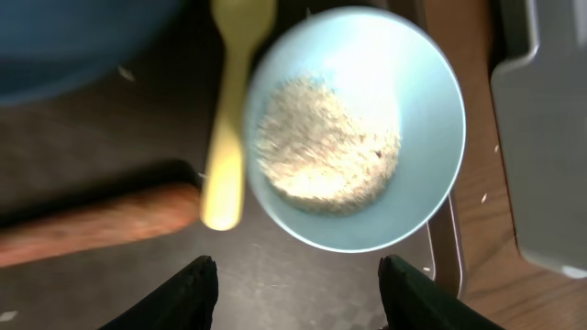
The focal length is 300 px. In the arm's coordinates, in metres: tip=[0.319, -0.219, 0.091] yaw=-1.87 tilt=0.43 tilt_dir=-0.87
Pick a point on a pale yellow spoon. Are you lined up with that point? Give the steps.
Pale yellow spoon: at (243, 16)
Going straight down, the gripper lands at: (257, 204)
Gap right in the image ≈ -0.009 m
Gap up in the image ≈ 0.108 m
Image right, in the arm's axes = (cos(yaw), sin(yaw)) = (cos(-1.87), sin(-1.87)) = (-0.295, -0.956)
Image up, in the arm's axes = (-sin(yaw), cos(yaw)) = (0.956, -0.295)
Move = gap right * image right + gap up * image up = -0.009 * (-0.295, -0.956) + 0.108 * (0.956, -0.295) = (0.106, -0.023) m
Goal = tip + move = (0.319, -0.219) + (0.106, -0.023) = (0.425, -0.242) m
Distance to move = sqrt(0.106^2 + (-0.023)^2) = 0.108 m
Lined up (within 0.02 m)? 0.108 >= 0.02, so no
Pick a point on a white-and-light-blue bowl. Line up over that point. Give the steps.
White-and-light-blue bowl: at (355, 46)
Going straight down, the gripper lands at: (257, 204)
Gap right in the image ≈ 0.049 m
Gap up in the image ≈ 0.092 m
Image right, in the arm's axes = (cos(yaw), sin(yaw)) = (cos(-1.87), sin(-1.87)) = (-0.295, -0.956)
Image up, in the arm's axes = (-sin(yaw), cos(yaw)) = (0.956, -0.295)
Move = gap right * image right + gap up * image up = 0.049 * (-0.295, -0.956) + 0.092 * (0.956, -0.295) = (0.073, -0.074) m
Goal = tip + move = (0.319, -0.219) + (0.073, -0.074) = (0.392, -0.293) m
Distance to move = sqrt(0.073^2 + (-0.074)^2) = 0.104 m
Already lined up (within 0.02 m)? 0.104 >= 0.02, so no
